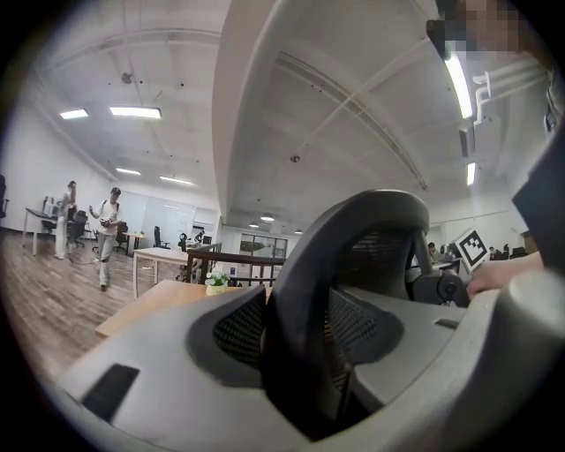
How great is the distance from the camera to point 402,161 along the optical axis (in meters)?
2.340

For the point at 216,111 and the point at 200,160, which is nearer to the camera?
the point at 216,111

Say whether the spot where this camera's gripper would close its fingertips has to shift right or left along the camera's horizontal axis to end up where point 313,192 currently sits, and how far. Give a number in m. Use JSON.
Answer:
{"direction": "right", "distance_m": 0.998}

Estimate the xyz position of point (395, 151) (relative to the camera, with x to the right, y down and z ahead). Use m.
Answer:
(2.364, -1.579, 2.186)

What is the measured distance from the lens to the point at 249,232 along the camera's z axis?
6001mm

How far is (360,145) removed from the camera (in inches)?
97.44

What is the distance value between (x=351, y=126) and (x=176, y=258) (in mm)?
3853

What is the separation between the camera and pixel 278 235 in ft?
20.529

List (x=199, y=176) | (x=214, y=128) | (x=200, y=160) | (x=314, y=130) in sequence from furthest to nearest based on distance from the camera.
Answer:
(x=199, y=176)
(x=200, y=160)
(x=314, y=130)
(x=214, y=128)

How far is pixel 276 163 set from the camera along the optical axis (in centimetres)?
347.6

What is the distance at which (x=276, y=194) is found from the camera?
17.157 ft

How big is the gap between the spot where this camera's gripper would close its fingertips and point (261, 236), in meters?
6.300

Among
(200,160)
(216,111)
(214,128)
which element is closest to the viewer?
(216,111)

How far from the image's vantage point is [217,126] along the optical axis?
3.438 feet

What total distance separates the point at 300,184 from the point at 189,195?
13.567 feet

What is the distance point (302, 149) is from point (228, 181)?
1.846m

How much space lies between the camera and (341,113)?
183.3cm

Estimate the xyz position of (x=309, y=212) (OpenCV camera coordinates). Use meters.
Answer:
(1.128, -0.589, 6.524)

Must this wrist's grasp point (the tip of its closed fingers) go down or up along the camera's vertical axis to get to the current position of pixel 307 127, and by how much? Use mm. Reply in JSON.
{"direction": "up", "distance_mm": 1957}

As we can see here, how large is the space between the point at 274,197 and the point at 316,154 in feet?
9.267

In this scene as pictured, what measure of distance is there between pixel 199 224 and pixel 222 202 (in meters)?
2.040

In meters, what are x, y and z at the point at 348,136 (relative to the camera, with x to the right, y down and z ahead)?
(1.270, -1.817, 2.315)

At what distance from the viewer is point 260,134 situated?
99.15 inches

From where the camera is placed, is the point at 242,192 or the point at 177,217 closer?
the point at 177,217

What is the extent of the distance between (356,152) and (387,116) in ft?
3.949

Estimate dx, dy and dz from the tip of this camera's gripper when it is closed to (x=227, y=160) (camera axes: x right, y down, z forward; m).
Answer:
(-0.801, -0.909, 1.483)
